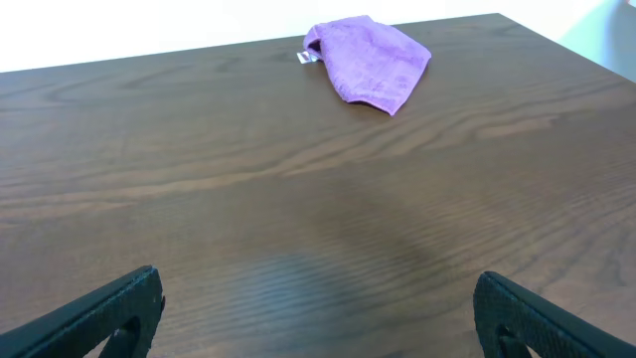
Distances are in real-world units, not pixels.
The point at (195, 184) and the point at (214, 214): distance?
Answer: My estimate is 4.7 centimetres.
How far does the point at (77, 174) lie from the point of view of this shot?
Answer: It's 33.7 centimetres away.
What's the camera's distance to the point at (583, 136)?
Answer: 35.8 centimetres, roughly.
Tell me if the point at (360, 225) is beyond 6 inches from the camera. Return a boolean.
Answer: true
